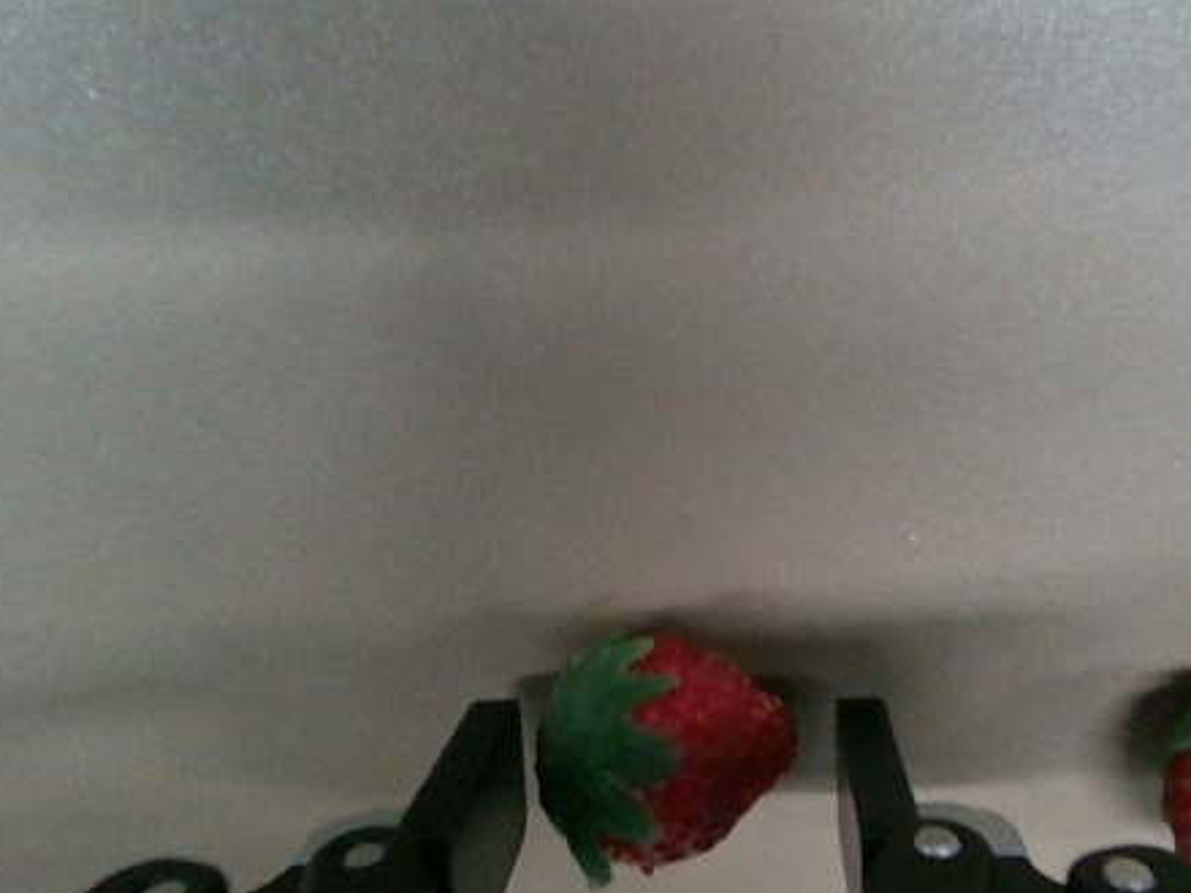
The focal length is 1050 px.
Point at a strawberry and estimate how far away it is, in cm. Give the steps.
Location: (660, 745)
Edge pixels: (548, 816), (752, 683)
Size in pixels = √((752 − 548)² + (816 − 683)²) = 244 px
Actual size ≈ 3.2 cm
Distance from the camera = focal length × actual size / size in pixels = 1050 × 3.2 / 244 = 13.8 cm
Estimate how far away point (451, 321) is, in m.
0.138
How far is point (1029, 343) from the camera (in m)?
0.139
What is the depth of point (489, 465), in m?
0.145
